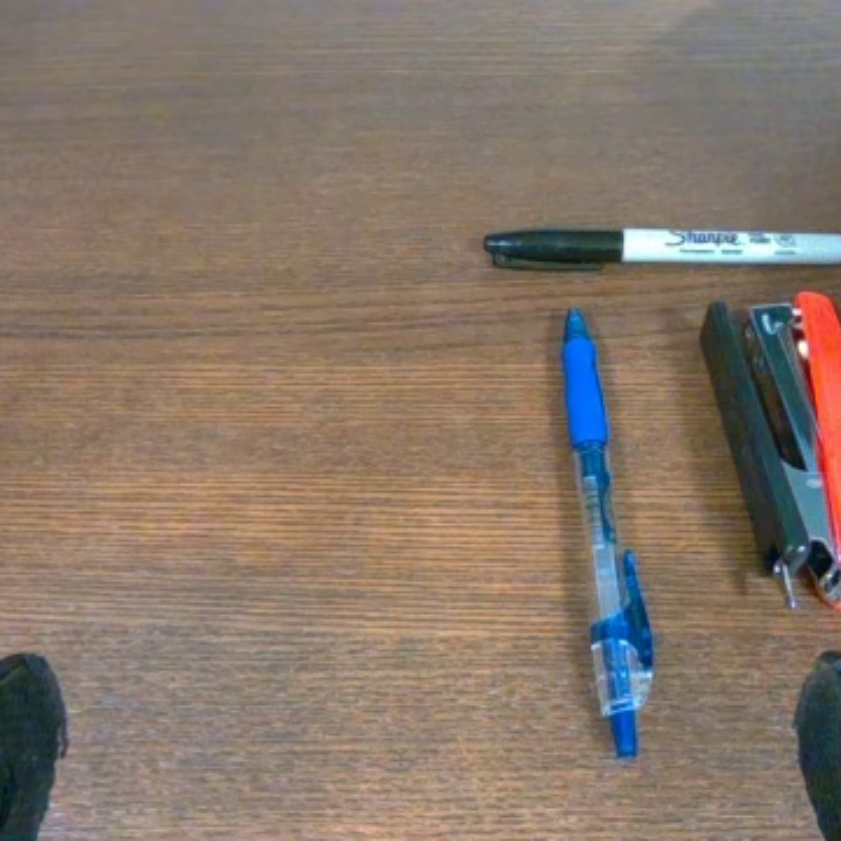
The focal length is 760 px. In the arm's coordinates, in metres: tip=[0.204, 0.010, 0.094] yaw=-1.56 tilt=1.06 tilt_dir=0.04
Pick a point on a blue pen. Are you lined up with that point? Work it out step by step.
Blue pen: at (620, 620)
Spot straight below the gripper: (455, 814)
Gap right in the picture ≈ 0.044 m
Gap up in the picture ≈ 0.046 m
Picture right, in the arm's axes = (cos(yaw), sin(yaw)) = (cos(-1.56), sin(-1.56)) = (0.011, -1.000)
Picture up, in the arm's axes = (-sin(yaw), cos(yaw)) = (1.000, 0.011)
Move = gap right × picture right + gap up × picture up = 0.044 × (0.011, -1.000) + 0.046 × (1.000, 0.011) = (0.046, -0.043) m
New position = tip + move = (0.204, 0.010) + (0.046, -0.043) = (0.250, -0.033) m
Distance to move = √(0.046² + (-0.043)²) = 0.063 m
Lined up (within 0.02 m)? 0.063 ≥ 0.02, so no
